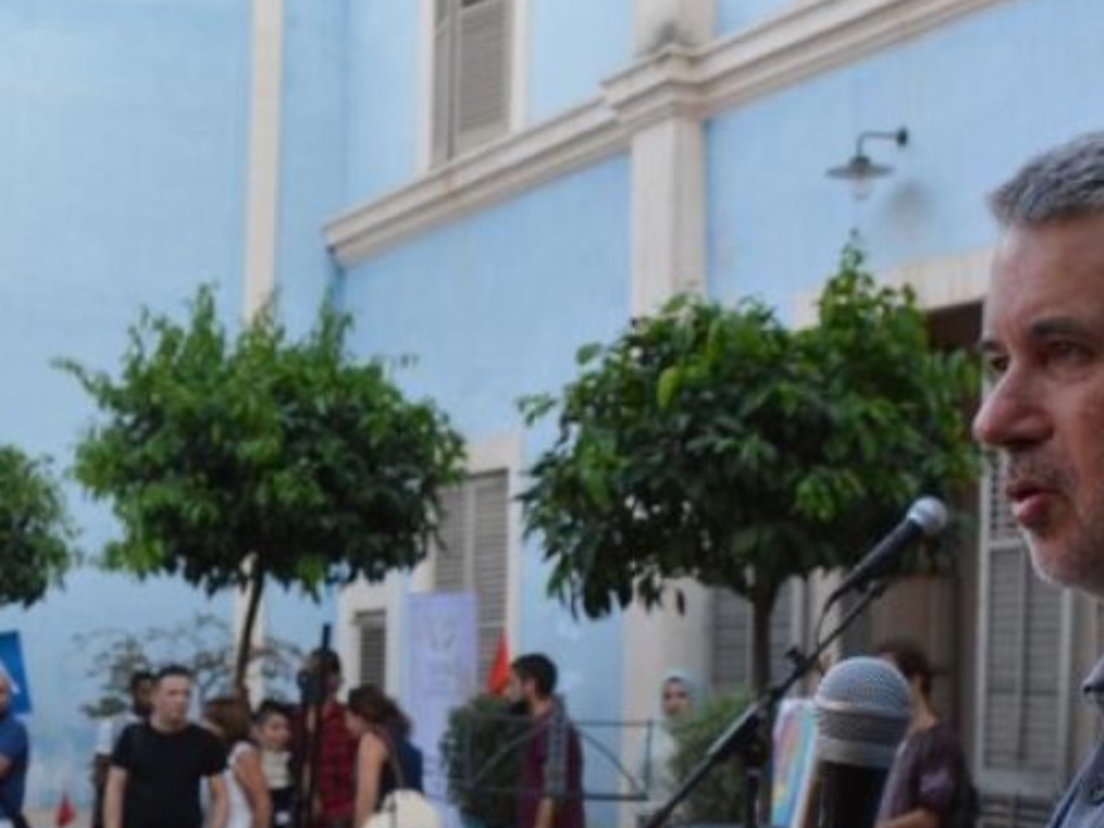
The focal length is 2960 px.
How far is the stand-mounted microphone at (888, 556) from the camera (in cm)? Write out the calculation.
Edge pixels: (829, 600), (946, 503)
Physical span parallel to the image plane ≈ 24.8 cm
Span in pixels = sqrt((946 - 829)^2 + (600 - 503)^2) = 152 px
Distance from the camera = focal length * physical span / span in pixels = 2960 * 24.8 / 152 = 482.9 cm
